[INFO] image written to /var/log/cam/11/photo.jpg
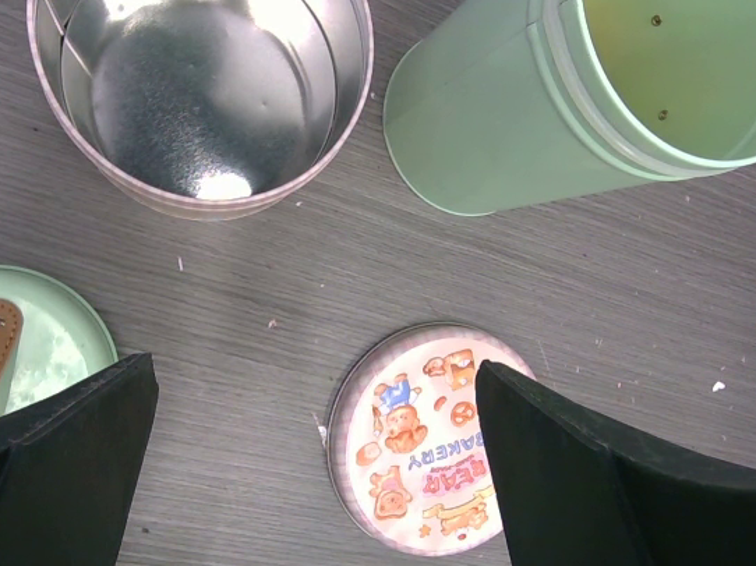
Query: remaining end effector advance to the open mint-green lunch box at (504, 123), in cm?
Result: Approximately 9.8 cm.
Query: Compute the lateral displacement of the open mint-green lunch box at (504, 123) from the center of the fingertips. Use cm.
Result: 6.9 cm to the right, roughly.
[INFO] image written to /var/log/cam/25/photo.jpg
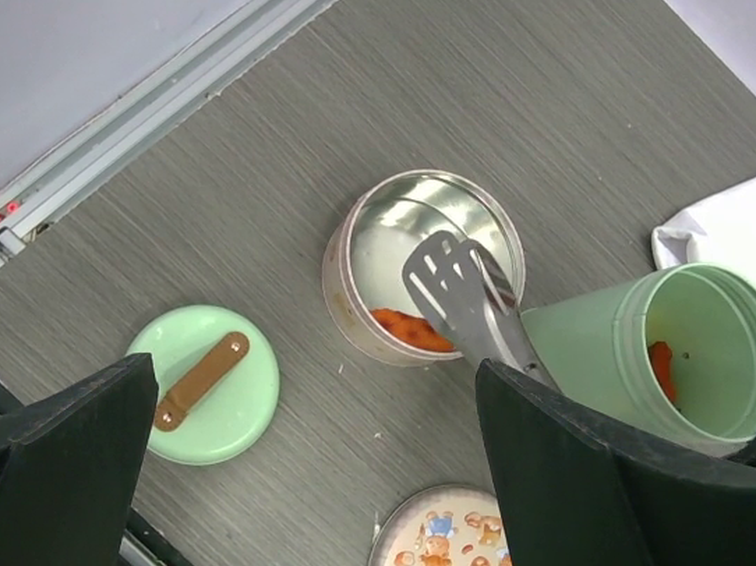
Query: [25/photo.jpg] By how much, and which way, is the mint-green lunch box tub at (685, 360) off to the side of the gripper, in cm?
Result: About 25.7 cm to the right.
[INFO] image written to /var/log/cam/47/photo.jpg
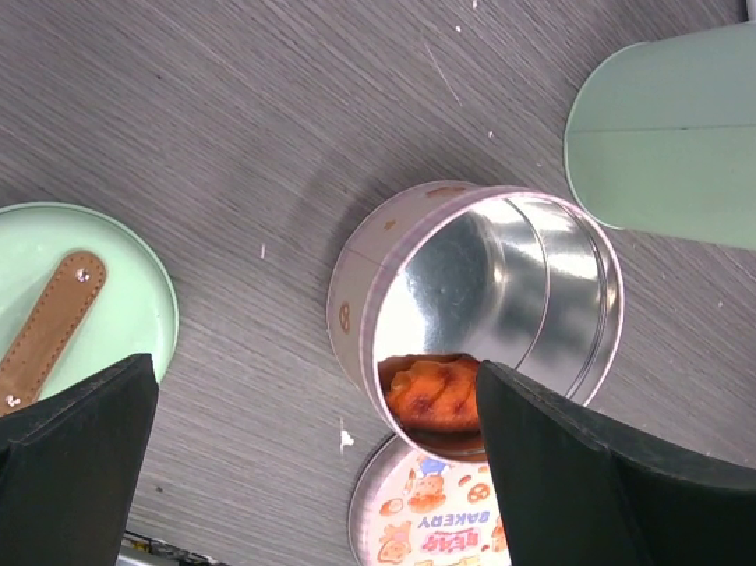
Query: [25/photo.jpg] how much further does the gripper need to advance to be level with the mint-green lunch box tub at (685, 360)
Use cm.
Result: Roughly 13.1 cm.
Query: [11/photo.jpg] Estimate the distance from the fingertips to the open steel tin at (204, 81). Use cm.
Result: The open steel tin at (204, 81) is 19.0 cm away.
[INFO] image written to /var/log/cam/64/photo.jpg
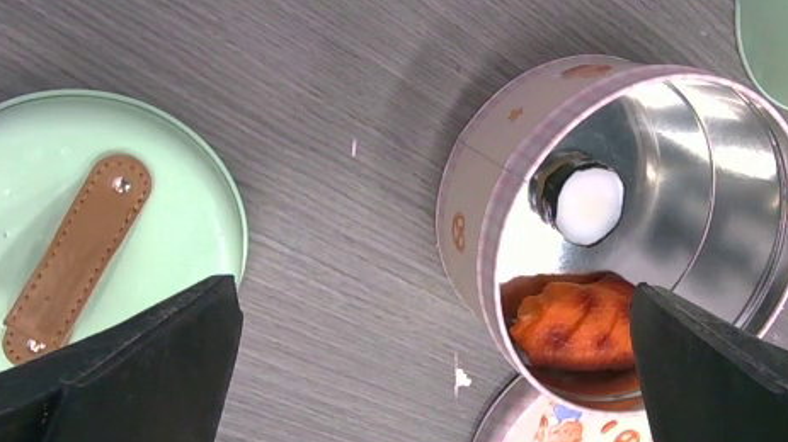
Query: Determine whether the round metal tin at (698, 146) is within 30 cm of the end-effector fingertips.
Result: Yep.
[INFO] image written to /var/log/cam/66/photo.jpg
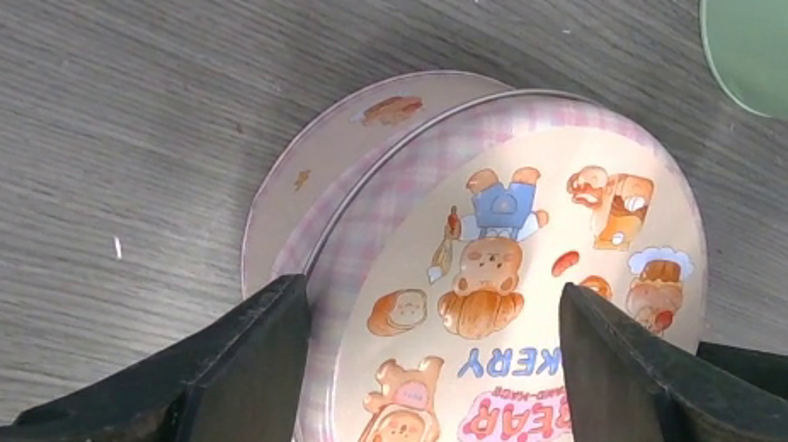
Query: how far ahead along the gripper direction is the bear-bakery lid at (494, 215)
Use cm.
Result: About 1.8 cm, forward only.
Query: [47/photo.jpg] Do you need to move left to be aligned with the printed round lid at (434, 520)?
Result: Nope.
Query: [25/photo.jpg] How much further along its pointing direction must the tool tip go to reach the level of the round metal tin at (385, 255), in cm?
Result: Roughly 22.6 cm.
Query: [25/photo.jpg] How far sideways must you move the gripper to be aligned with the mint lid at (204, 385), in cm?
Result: Estimate: 7.4 cm to the left.
